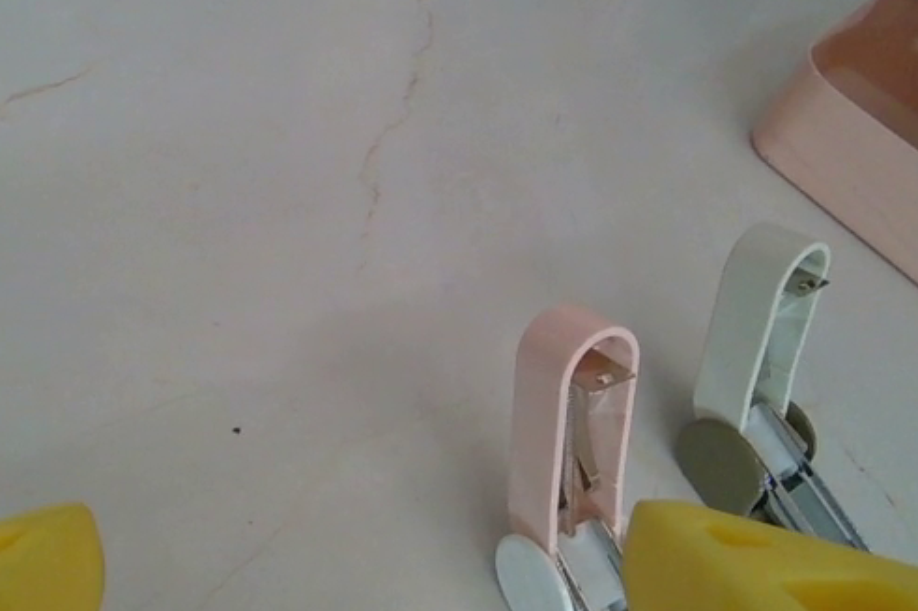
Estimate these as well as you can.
The gripper tips — how far from the pink stapler seen at x=576, y=359 in cm? Use a full sentence. -> The separation between the fingertips and the pink stapler seen at x=576, y=359 measures 7 centimetres.
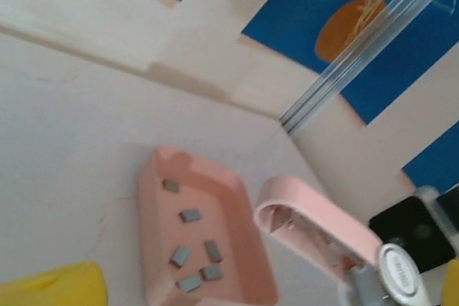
The gripper tips — how far from the salmon-pink square tray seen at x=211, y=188 in cm? Use a full sentence. -> The separation between the fingertips and the salmon-pink square tray measures 43 centimetres.
